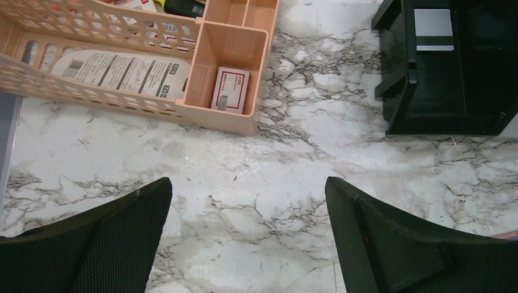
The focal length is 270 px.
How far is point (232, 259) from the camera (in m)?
0.299
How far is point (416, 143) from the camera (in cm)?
31.4
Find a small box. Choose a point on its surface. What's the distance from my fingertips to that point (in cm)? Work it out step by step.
Where the fingertips would meet: at (248, 182), depth: about 14.9 cm
Small box: at (233, 77), depth: about 31.1 cm
Forward = object depth - fingertip depth = 31.1 - 14.9 = 16.2 cm
Right of the fingertips: about -2.6 cm
Down from the fingertips: about -10.3 cm
Distance = sqrt(forward^2 + right^2 + down^2) = sqrt(16.2^2 + (-2.6)^2 + (-10.3)^2) = 19.4 cm
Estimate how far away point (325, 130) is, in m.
0.318
